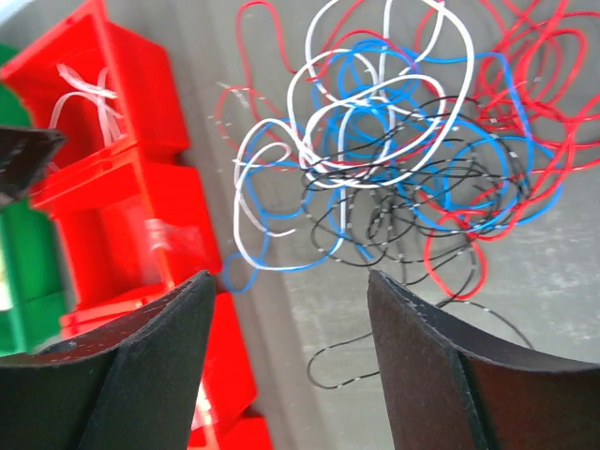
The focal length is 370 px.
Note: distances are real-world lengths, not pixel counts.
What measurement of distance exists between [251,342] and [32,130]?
10.78 inches

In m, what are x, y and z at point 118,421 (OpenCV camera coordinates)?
(-0.034, 0.036, 0.068)

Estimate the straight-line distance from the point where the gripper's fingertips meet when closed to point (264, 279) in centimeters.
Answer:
18.6

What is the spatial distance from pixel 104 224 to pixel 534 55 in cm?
42.0

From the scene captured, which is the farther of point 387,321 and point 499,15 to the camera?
point 499,15

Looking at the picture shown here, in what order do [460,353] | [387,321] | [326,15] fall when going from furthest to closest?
[326,15], [387,321], [460,353]

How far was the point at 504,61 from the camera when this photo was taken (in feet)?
0.780

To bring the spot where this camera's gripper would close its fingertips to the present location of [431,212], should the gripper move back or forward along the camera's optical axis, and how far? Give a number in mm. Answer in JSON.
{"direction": "forward", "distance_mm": 119}

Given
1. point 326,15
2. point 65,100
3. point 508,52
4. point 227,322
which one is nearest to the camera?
point 508,52

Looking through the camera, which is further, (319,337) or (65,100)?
(65,100)

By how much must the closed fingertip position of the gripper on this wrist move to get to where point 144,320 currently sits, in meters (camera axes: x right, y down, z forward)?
(-0.035, 0.003, -0.057)

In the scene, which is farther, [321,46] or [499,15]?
[321,46]

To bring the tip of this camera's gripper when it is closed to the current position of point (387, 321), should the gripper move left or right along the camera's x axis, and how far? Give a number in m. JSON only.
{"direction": "right", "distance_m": 0.032}

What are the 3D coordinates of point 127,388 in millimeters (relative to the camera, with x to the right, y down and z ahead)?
(-34, 31, 71)

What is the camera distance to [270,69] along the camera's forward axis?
1.023 ft

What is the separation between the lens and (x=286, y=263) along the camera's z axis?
32.1cm

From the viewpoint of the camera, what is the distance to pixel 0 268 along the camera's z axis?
0.442 m

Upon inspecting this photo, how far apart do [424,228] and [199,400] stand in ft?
0.691

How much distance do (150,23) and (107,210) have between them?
0.198 metres

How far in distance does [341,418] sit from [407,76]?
27.8 cm

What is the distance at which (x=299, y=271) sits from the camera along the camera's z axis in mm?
317

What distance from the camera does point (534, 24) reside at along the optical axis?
9.22 inches

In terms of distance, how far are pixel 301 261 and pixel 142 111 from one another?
7.17 inches

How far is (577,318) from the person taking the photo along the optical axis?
238 millimetres

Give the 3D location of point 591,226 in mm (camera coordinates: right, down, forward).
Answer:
(185, -1, 231)

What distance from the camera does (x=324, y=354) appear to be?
31.3 cm

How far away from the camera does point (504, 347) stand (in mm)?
76
